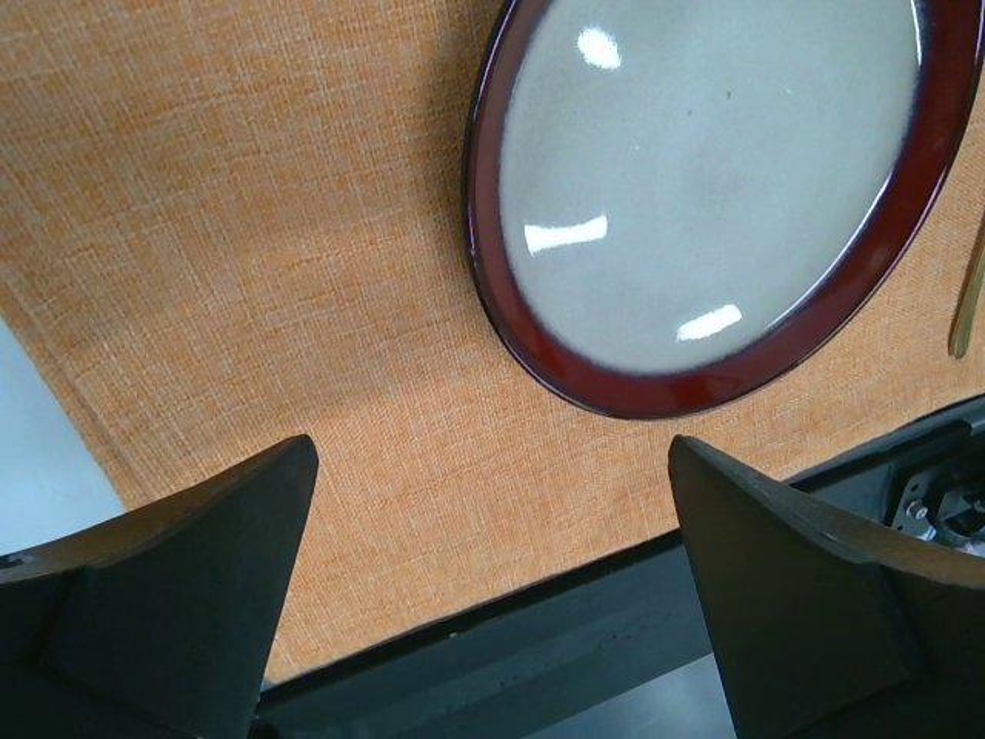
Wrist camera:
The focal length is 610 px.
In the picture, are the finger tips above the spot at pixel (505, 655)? Yes.
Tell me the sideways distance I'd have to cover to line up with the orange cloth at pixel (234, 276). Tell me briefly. Approximately 77mm left.
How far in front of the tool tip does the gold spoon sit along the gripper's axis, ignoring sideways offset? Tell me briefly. 142mm more.
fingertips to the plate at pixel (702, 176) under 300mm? yes
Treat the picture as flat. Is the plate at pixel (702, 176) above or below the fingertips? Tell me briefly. In the picture, the plate at pixel (702, 176) is above the fingertips.
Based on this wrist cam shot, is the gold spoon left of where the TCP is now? no
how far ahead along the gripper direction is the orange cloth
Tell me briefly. 57mm more.
